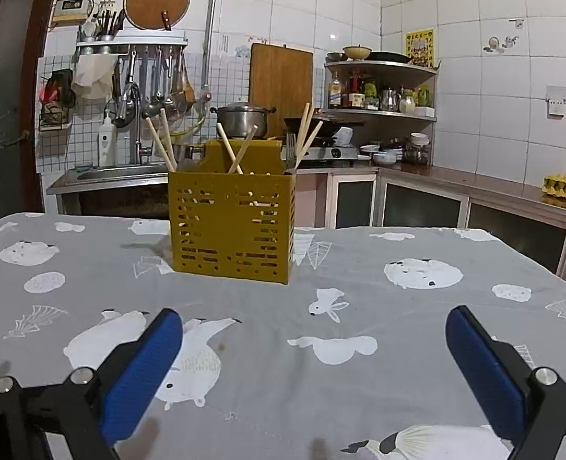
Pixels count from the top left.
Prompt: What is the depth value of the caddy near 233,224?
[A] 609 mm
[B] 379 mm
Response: B

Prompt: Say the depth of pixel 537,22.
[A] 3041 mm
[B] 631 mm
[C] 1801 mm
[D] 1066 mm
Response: D

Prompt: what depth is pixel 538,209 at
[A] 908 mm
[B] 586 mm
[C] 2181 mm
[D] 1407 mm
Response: A

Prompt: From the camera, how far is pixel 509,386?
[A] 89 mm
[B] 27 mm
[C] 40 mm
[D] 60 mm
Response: D

